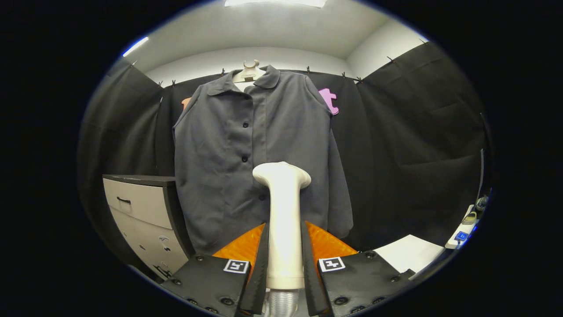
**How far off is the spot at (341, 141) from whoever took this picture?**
about 1.090 metres

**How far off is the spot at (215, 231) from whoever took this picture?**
about 0.311 metres

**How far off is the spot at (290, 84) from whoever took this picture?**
about 0.401 metres

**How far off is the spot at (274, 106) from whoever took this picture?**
about 0.376 metres

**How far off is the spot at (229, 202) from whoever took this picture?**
about 0.331 metres

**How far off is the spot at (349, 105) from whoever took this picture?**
about 1.122 metres

